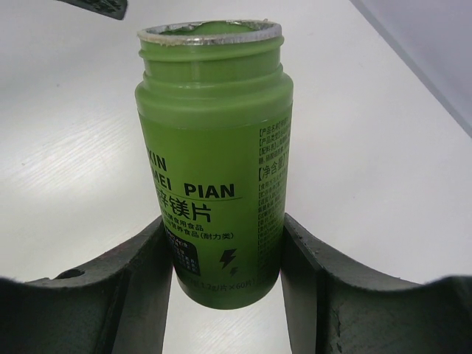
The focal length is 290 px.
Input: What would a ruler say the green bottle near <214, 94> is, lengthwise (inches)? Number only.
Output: 4.2
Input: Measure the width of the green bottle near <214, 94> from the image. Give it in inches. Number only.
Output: 1.8
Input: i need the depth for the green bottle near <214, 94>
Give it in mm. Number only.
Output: 71
